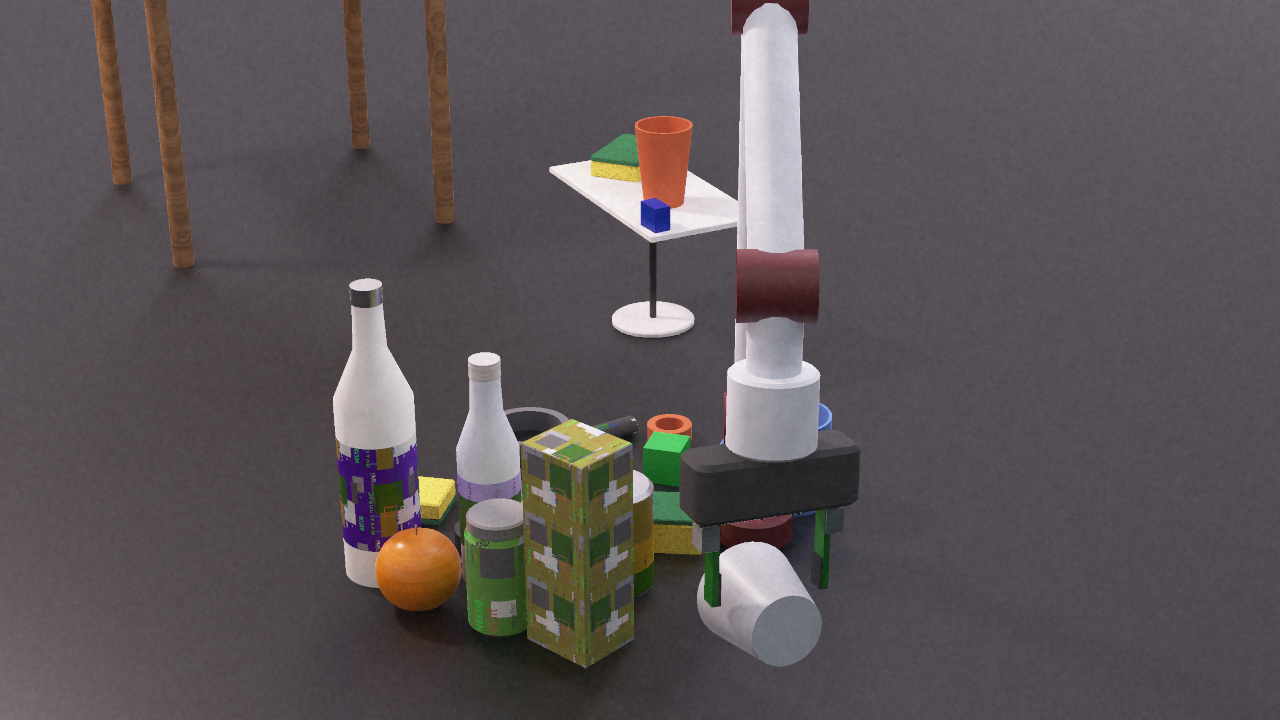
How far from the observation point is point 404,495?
1.868m

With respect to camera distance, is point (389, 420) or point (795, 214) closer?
point (795, 214)

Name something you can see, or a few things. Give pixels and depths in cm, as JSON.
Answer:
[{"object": "cup", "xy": [664, 157], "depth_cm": 231.6}, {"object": "block", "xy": [664, 457], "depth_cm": 207.3}]

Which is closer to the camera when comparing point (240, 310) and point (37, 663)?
point (37, 663)

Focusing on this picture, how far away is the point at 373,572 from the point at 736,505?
47.0cm

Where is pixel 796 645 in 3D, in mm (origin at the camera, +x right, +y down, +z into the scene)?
(129, 235, 1616)

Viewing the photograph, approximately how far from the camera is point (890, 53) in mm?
3622

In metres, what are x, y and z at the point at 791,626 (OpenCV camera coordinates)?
(0.124, 0.219, 1.608)

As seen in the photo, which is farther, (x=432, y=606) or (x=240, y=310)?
(x=240, y=310)

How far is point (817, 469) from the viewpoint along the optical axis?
5.220 feet

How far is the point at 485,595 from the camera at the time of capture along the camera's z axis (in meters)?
1.792

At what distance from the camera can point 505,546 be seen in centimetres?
177.1

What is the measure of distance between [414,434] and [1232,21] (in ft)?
8.178

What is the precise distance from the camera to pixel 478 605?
1.801 metres

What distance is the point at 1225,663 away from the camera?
1769 mm

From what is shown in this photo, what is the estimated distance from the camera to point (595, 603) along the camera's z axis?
1751mm

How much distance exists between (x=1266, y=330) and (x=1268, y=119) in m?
0.907

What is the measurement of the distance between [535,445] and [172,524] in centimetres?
49.4
